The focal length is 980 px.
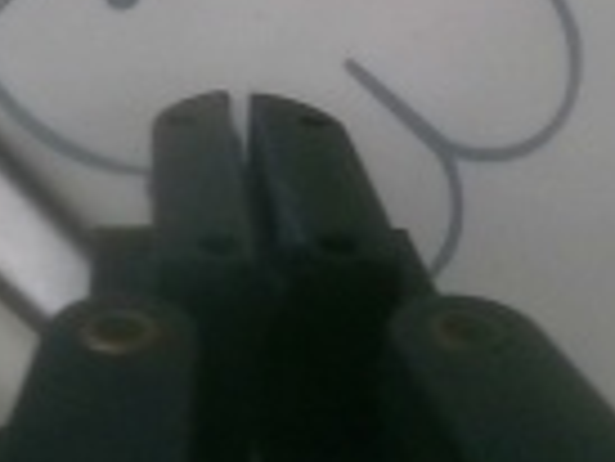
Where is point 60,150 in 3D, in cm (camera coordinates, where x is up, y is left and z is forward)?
(0.9, 2.9, 11.2)

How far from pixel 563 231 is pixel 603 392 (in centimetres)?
1.9

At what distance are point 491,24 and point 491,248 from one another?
0.027 metres

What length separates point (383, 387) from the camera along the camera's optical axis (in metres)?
0.073

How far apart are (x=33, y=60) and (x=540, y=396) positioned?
72 mm

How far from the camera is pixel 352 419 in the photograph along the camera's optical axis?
0.256 ft

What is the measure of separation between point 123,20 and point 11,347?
0.133 ft

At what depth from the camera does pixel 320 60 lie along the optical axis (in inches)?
4.60

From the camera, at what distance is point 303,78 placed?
0.382 feet

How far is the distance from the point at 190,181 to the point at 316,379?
0.020 metres

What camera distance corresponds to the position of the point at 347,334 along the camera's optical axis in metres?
0.077

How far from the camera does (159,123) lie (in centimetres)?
10.0

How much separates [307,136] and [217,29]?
0.030 metres

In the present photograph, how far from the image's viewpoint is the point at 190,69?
11.4cm

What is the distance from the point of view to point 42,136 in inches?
4.39

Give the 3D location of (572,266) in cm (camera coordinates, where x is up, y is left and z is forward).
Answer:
(-0.4, -3.0, 12.1)

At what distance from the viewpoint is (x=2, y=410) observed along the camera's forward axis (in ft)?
0.357

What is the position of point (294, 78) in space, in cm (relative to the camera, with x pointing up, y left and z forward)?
(1.8, 0.2, 11.6)
